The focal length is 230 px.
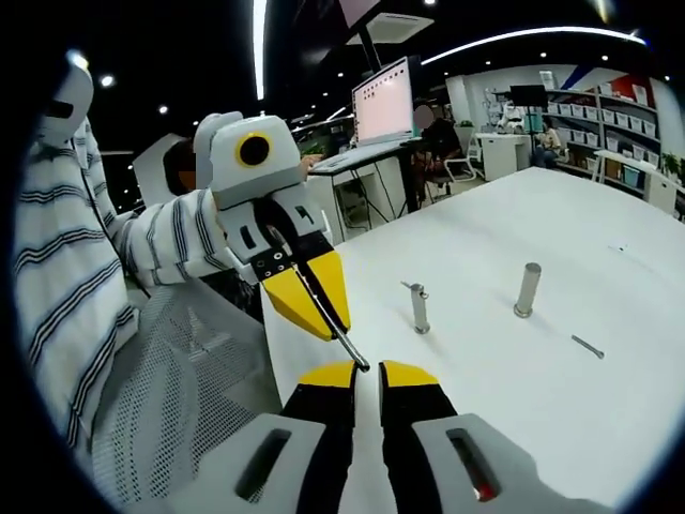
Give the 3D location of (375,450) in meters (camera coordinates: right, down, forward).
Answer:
(0.015, 0.158, 0.142)

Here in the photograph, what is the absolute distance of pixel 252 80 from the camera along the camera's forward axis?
2.806 meters

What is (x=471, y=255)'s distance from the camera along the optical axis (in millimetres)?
342

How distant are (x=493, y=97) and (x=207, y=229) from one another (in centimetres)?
618.5

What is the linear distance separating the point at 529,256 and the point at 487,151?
10.929ft

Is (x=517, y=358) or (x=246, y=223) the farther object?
(x=517, y=358)

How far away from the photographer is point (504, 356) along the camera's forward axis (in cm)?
18.1

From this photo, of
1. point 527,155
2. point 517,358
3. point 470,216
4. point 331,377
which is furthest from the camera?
point 527,155

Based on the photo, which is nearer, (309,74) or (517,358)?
(517,358)

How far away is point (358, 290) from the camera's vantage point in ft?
1.131

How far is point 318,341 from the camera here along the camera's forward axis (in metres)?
0.274

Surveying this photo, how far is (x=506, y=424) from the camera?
122 millimetres

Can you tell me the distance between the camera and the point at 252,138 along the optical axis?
0.128 m

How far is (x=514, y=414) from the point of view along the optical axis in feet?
0.415

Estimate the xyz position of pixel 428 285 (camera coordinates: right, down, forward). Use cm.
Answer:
(10.2, 3.2, 31.1)

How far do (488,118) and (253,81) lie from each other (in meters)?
5.230

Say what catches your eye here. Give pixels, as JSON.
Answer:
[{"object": "thin cotter pin", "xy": [345, 341]}]

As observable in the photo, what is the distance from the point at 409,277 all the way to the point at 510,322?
0.166 meters
